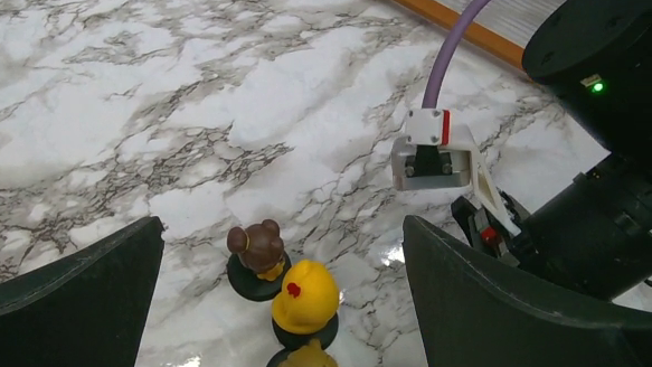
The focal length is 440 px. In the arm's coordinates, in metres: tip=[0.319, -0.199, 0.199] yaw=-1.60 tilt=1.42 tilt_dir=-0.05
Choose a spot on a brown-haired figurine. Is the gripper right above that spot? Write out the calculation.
Brown-haired figurine: pixel (257, 264)
Spot straight below the gripper: (256, 334)
Error right in the picture: about -0.002 m
Error up in the picture: about 0.034 m
Picture right, in the arm's axes = (cos(yaw), sin(yaw)) = (cos(-1.60), sin(-1.60)) = (-0.029, -1.000)
Picture up, in the arm's axes = (-sin(yaw), cos(yaw)) = (1.000, -0.029)
Move = error right * picture right + error up * picture up = -0.002 * (-0.029, -1.000) + 0.034 * (1.000, -0.029) = (0.034, 0.001) m
New position = tip + move = (0.319, -0.199) + (0.034, 0.001) = (0.353, -0.198) m
Distance to move = sqrt(0.034^2 + 0.001^2) = 0.034 m
Lined up (within 0.02 m)? 0.034 >= 0.02, so no
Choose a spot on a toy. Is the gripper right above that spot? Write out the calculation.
Toy: pixel (305, 306)
Spot straight below the gripper: (256, 334)
Error right in the picture: about 0.027 m
Error up in the picture: about 0.006 m
Picture right, in the arm's axes = (cos(yaw), sin(yaw)) = (cos(-1.60), sin(-1.60)) = (-0.029, -1.000)
Picture up, in the arm's axes = (-sin(yaw), cos(yaw)) = (1.000, -0.029)
Move = error right * picture right + error up * picture up = 0.027 * (-0.029, -1.000) + 0.006 * (1.000, -0.029) = (0.005, -0.027) m
New position = tip + move = (0.319, -0.199) + (0.005, -0.027) = (0.324, -0.226) m
Distance to move = sqrt(0.005^2 + (-0.027)^2) = 0.027 m
Lined up (within 0.02 m)? 0.027 >= 0.02, so no
